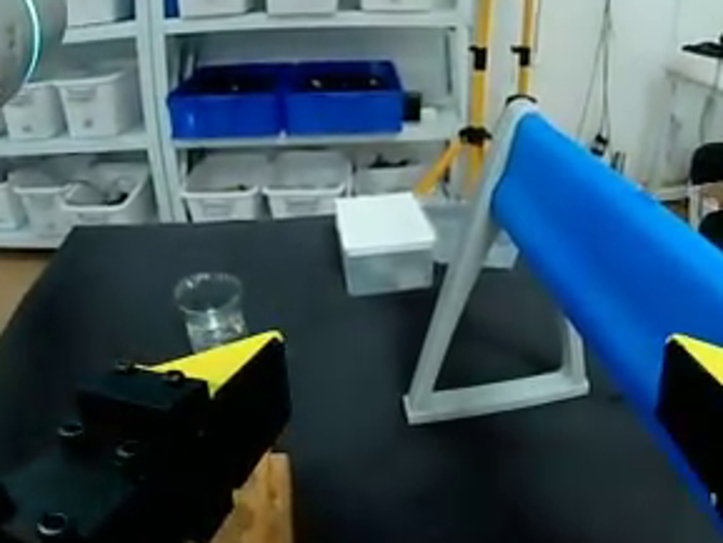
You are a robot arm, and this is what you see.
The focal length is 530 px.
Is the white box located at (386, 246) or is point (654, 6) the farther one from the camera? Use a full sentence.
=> In this photo, of the white box located at (386, 246) and point (654, 6), the more distant one is point (654, 6).
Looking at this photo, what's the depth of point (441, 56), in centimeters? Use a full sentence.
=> Relative to the camera, point (441, 56) sits at a depth of 223.2 cm.
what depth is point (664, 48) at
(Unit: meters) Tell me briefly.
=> Point (664, 48) lies at roughly 2.254 m from the camera.
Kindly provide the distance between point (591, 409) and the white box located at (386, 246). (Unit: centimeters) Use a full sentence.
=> The white box located at (386, 246) lies at a distance from point (591, 409) of about 27.8 cm.
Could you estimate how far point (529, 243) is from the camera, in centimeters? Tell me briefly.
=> Point (529, 243) has a depth from the camera of 27.8 cm.
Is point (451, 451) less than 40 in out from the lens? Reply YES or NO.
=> YES
